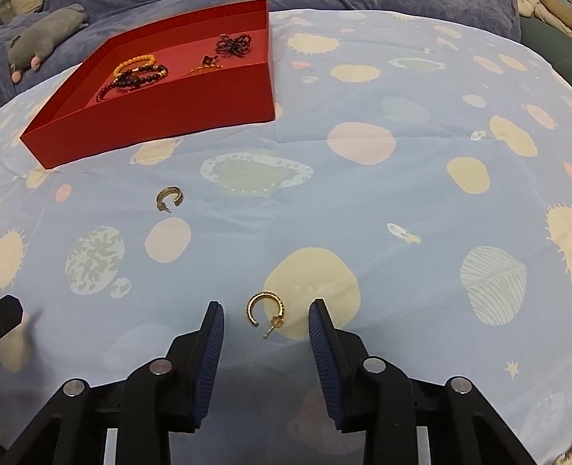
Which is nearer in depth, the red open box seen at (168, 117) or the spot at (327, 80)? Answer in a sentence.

Between the red open box seen at (168, 117) and the spot at (327, 80), the one closer to the camera is the red open box seen at (168, 117).

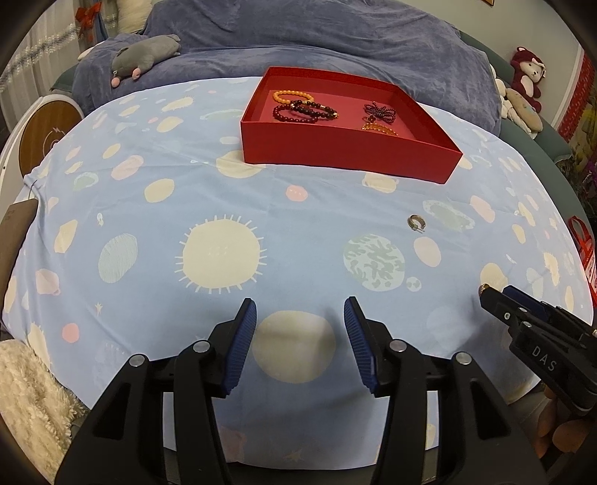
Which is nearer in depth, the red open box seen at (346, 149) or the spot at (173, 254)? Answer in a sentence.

Between the red open box seen at (346, 149) and the spot at (173, 254), the one closer to the camera is the spot at (173, 254).

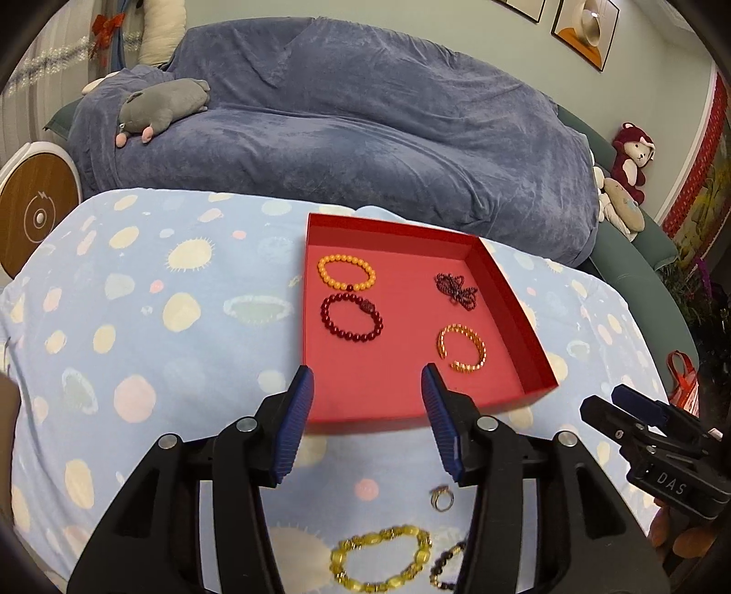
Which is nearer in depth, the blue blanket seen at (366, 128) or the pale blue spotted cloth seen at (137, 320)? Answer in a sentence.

Between the blue blanket seen at (366, 128) and the pale blue spotted cloth seen at (137, 320), the one closer to the camera is the pale blue spotted cloth.

